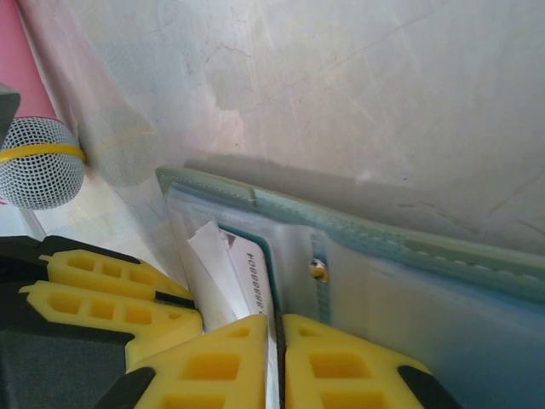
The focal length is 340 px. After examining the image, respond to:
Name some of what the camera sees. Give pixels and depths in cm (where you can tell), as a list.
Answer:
- grey mesh ball (38, 175)
- sleeve (251, 268): 10.1 cm

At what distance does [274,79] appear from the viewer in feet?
0.28

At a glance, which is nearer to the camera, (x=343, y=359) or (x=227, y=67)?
(x=343, y=359)

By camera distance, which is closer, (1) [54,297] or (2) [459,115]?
(2) [459,115]

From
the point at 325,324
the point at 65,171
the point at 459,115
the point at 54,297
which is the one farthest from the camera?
the point at 65,171

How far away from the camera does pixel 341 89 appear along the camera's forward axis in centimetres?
7.2

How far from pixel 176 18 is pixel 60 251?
0.326ft

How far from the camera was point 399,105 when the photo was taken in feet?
0.21

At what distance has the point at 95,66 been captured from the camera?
0.529 ft

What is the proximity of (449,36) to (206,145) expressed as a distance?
0.08 meters

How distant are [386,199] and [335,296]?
27mm

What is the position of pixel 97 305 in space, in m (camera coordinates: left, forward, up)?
(0.060, 0.116, -0.035)

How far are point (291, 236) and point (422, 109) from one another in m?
0.04

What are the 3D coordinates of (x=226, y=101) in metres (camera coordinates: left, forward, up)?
(0.013, 0.100, 0.031)

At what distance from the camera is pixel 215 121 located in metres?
0.11

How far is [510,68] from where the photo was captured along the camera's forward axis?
0.05 m

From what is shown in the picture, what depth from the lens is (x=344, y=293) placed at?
8.0cm

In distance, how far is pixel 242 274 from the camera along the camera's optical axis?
10.6cm
